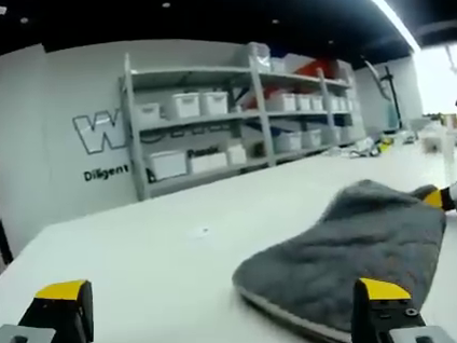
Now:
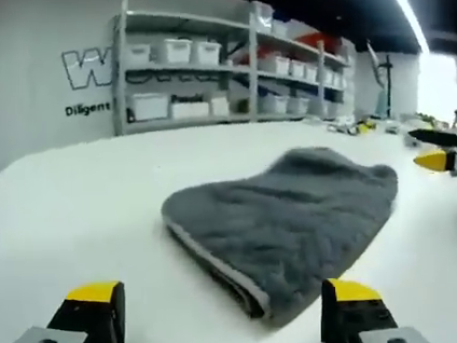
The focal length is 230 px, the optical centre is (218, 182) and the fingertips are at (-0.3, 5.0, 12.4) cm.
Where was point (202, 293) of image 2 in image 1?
out of view
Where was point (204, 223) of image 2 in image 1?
[287, 289]
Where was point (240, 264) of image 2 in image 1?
[344, 325]
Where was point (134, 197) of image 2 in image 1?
[191, 269]
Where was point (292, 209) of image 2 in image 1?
[366, 255]
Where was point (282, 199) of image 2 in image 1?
[352, 246]
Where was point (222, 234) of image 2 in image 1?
[313, 298]
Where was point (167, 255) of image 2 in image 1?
[255, 328]
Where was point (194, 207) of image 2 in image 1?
[271, 274]
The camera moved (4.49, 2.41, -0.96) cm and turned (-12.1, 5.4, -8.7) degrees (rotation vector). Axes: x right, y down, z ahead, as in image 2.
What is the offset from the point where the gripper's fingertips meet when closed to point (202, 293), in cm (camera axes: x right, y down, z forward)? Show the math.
Match in image 1: out of view, so can't triangulate
Depth by eye: about 15.6 cm
Right of the camera: about -1.2 cm
Down from the camera: about 8.3 cm
From the fingertips = (right, down, depth) - fingertips = (-1.2, 8.3, 15.6) - (-0.3, 5.0, 12.4) = (-0.9, 3.3, 3.2) cm
Is that point where the fingertips would close? no
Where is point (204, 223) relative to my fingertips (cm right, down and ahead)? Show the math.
Match in image 1: (287, 289)
Lens distortion: too large to triangulate
Depth by eye: about 20.7 cm
Right of the camera = (x - centre x) * depth / focal length = (204 - 218) * 20.7 / 230 = -1.3 cm
Down from the camera = (y - centre y) * depth / focal length = (223 - 182) * 20.7 / 230 = 3.7 cm
From the fingertips = (right, down, depth) - fingertips = (-1.3, 3.7, 20.7) - (-0.3, 5.0, 12.4) = (-1.0, -1.3, 8.3) cm
Is that point where the fingertips would close? no
